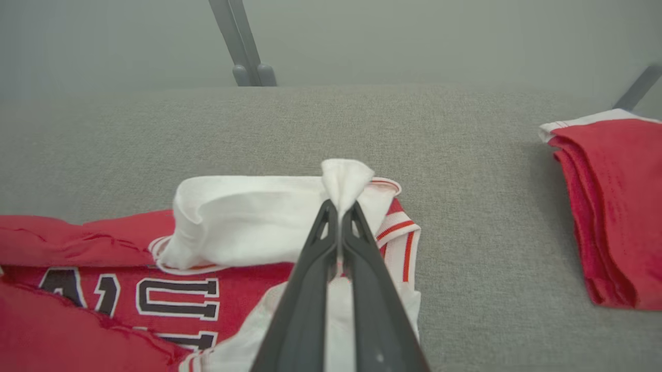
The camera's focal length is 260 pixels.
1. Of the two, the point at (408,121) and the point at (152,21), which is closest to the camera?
The point at (408,121)
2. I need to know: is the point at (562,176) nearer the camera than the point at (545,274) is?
No
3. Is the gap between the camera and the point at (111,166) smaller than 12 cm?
No
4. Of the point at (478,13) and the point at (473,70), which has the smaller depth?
The point at (478,13)
